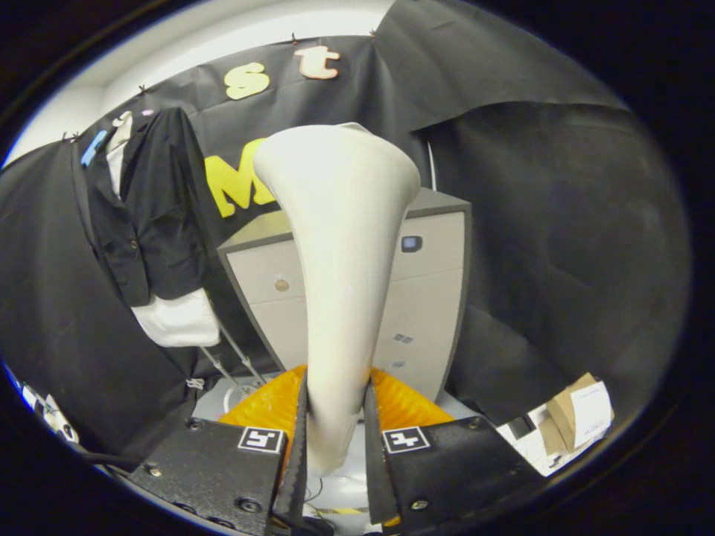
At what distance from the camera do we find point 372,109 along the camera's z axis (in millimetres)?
504

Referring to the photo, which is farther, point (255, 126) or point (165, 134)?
point (255, 126)

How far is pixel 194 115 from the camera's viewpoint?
0.384 m

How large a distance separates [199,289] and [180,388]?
1.158m

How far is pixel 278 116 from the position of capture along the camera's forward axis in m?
0.460

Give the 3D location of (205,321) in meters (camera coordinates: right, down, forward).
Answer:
(-0.351, 0.143, 0.465)

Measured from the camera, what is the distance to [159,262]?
391mm

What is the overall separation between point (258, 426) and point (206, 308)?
19.46 inches

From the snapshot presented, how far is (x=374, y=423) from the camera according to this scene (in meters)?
0.074

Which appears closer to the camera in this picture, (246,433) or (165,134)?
(246,433)

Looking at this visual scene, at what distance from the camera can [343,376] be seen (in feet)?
0.334

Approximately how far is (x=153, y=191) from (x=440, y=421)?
0.584 m

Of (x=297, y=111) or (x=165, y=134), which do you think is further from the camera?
(x=297, y=111)

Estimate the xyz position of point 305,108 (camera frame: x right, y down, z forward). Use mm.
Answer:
(-120, -466, 463)

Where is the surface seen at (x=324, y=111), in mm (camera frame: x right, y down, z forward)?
(-74, -459, 479)

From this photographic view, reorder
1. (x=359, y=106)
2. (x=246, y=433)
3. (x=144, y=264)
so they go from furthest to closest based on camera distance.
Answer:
(x=359, y=106) → (x=144, y=264) → (x=246, y=433)

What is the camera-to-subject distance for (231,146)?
465mm

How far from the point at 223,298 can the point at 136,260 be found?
0.928 feet

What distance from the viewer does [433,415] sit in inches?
3.16

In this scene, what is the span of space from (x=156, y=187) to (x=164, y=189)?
2.3 cm

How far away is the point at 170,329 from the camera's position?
45.9 centimetres

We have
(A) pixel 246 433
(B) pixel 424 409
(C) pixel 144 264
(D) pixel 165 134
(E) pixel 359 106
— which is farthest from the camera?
(E) pixel 359 106

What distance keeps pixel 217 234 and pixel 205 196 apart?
0.125 m
